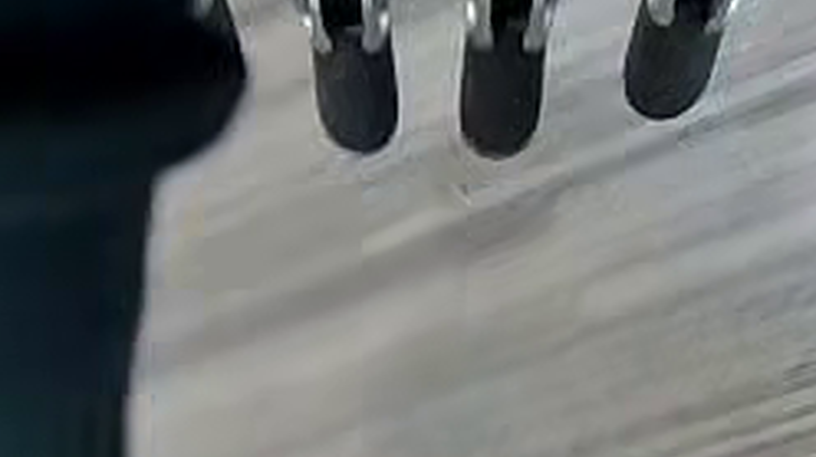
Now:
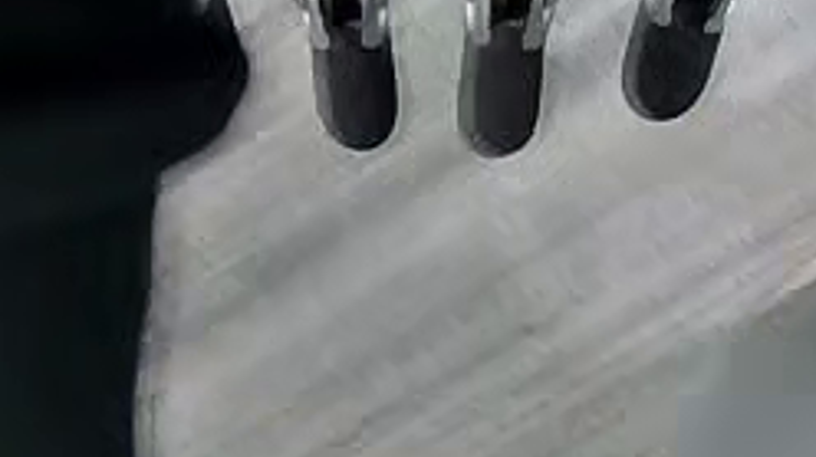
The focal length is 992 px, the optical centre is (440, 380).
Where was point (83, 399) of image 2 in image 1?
on the gripper
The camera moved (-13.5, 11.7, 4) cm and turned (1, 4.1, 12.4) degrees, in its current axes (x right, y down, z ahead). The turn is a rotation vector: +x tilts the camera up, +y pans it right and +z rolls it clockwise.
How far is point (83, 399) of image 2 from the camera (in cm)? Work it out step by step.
Match in image 1: it moves with the camera, so can't triangulate
Depth by eye ≈ 6.9 cm
